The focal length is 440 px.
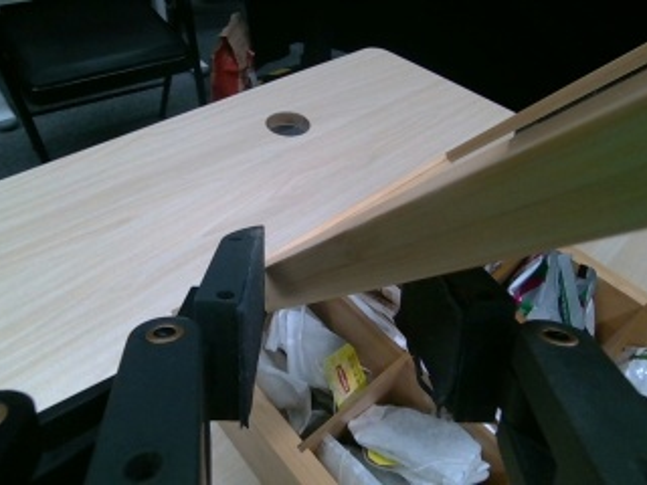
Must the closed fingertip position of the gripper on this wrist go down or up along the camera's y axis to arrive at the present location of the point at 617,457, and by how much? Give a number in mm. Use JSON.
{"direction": "down", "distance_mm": 16}

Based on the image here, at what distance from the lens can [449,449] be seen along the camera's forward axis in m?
0.192

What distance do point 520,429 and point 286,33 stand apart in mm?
1716

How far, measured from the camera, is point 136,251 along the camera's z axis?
1.121 feet

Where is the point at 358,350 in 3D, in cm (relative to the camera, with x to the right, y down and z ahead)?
(1.9, 6.0, 24.3)

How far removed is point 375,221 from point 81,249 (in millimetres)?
329

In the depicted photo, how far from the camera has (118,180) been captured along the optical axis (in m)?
0.395

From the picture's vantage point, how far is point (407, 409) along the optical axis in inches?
8.88

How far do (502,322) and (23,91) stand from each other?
3.712 feet

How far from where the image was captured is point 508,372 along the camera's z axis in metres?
0.078

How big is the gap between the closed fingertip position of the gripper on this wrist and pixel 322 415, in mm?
132

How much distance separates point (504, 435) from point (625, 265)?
1.276 feet

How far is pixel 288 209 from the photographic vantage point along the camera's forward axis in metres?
0.394

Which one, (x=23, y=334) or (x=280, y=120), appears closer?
(x=23, y=334)

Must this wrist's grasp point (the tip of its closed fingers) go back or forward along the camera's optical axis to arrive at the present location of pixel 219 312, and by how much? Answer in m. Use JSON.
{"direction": "back", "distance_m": 0.039}

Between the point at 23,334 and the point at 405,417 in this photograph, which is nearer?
the point at 405,417

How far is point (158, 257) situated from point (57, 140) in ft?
4.369

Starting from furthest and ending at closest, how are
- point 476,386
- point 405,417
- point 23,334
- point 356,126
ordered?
point 356,126, point 23,334, point 405,417, point 476,386

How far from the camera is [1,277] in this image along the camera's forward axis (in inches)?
12.23

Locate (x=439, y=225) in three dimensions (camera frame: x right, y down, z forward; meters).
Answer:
(0.017, -0.003, 0.066)

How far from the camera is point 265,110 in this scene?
505 mm

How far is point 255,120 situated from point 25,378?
334mm

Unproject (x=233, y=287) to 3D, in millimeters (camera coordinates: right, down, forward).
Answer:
(-16, 8, 79)

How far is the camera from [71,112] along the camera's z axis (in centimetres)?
150.4

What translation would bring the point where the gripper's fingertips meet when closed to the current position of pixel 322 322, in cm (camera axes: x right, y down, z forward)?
(-0.4, 3.9, 14.2)

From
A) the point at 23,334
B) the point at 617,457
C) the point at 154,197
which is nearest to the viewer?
the point at 617,457

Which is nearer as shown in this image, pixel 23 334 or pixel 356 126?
pixel 23 334
